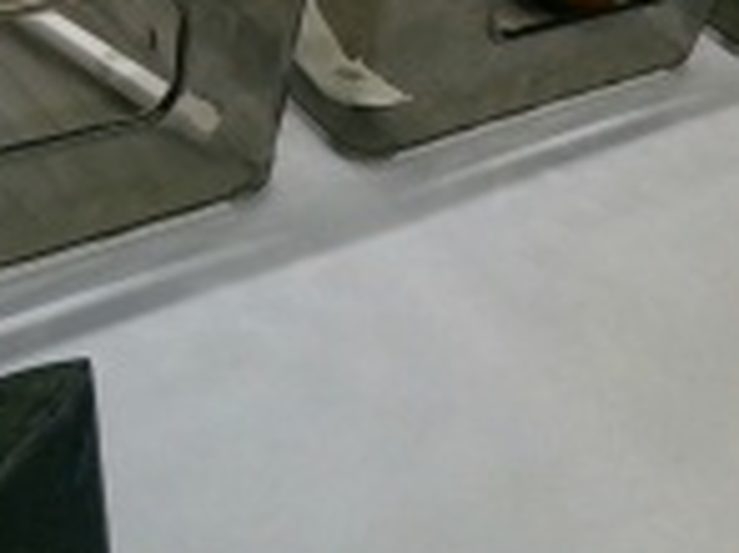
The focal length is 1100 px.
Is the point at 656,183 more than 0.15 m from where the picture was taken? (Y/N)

Y

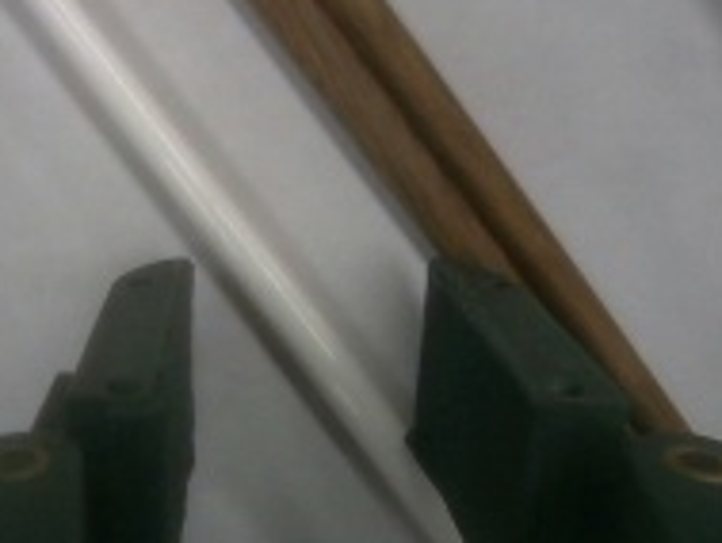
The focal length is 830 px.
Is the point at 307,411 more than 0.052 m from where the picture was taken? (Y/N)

Y

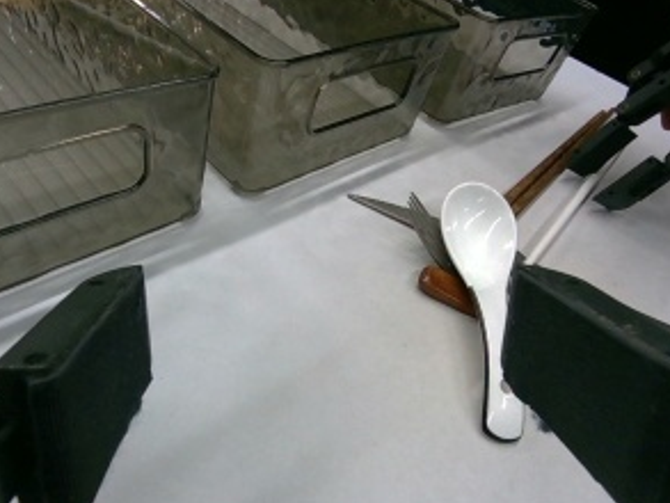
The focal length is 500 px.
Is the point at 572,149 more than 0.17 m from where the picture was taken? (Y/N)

Y

